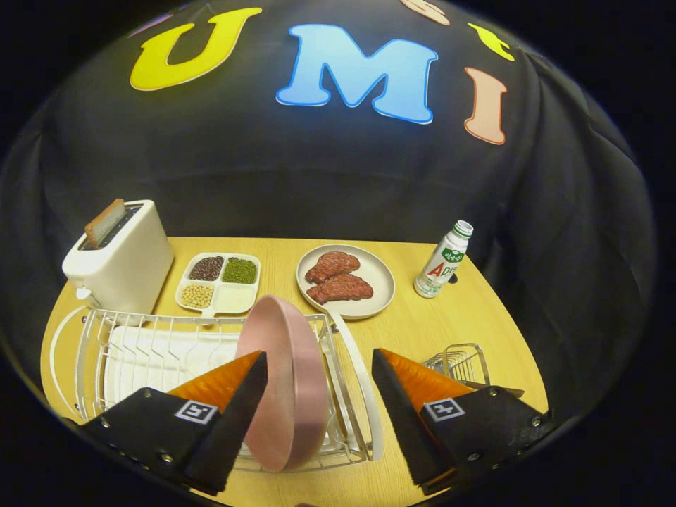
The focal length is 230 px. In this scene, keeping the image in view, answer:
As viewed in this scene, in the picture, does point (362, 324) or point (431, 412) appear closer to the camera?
point (431, 412)

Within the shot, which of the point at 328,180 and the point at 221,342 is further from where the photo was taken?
the point at 328,180

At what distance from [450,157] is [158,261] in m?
0.742

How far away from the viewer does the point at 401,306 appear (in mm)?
452

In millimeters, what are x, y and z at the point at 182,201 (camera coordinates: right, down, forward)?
(-377, -151, 460)

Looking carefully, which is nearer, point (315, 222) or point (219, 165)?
point (219, 165)

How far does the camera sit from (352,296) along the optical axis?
1.415ft

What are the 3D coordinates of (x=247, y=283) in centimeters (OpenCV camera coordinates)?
(-17.0, 6.4, 40.7)

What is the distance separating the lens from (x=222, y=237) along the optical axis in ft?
1.780

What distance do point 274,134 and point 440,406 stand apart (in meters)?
0.532

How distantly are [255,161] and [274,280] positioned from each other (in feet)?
0.990

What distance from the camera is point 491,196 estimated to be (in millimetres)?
633

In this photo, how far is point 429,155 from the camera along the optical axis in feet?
1.664

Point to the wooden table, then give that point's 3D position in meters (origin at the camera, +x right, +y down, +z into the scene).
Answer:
(429, 324), at (0.186, 0.161, 0.420)

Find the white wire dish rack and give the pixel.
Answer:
(161, 352)

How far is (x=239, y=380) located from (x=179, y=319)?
22.8cm

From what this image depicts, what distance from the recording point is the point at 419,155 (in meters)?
0.503

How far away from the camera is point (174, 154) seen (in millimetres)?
375

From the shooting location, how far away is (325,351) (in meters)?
0.327
